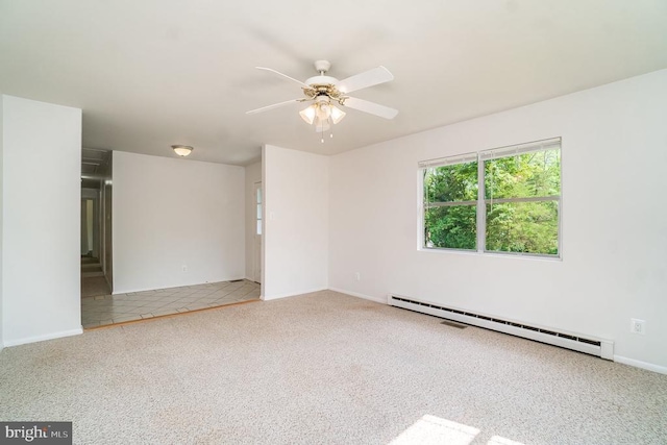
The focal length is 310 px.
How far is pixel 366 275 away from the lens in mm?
4934

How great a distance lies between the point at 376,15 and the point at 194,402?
2.71m

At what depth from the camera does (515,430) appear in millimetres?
1773

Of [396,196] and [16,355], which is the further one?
[396,196]

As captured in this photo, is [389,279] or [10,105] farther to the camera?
[389,279]

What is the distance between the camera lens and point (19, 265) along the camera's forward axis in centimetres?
307

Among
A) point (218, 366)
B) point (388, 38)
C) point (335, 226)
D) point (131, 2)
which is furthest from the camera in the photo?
point (335, 226)

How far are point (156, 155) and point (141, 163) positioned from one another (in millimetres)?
289

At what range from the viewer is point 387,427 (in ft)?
5.94

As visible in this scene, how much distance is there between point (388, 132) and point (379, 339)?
264cm

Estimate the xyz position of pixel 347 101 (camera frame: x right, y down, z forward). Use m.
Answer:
(0.11, -0.96, 2.46)

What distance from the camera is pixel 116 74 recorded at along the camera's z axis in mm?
2527

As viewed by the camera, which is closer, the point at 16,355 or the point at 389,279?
the point at 16,355

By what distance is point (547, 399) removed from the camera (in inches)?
81.8

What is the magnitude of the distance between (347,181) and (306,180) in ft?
2.33

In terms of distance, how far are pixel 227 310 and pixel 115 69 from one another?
3.05m

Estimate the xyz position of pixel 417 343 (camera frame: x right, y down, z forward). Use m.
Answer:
(0.84, 1.20, 3.07)

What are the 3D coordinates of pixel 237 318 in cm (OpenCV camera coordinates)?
(-122, 121, 389)

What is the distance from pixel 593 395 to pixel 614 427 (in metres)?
0.37

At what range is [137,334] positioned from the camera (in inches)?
131

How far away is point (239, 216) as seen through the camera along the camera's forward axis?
671 centimetres

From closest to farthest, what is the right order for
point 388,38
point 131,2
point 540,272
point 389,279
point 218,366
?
point 131,2
point 388,38
point 218,366
point 540,272
point 389,279

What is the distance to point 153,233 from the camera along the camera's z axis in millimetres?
5664
